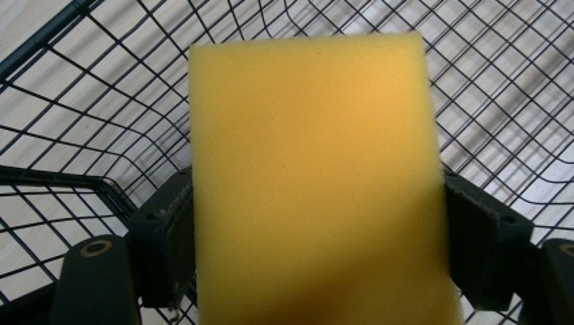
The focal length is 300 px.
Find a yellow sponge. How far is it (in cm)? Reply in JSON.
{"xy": [321, 220], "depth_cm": 7.0}
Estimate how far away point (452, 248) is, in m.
0.07
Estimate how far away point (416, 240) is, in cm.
7.1
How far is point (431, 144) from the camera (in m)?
0.07
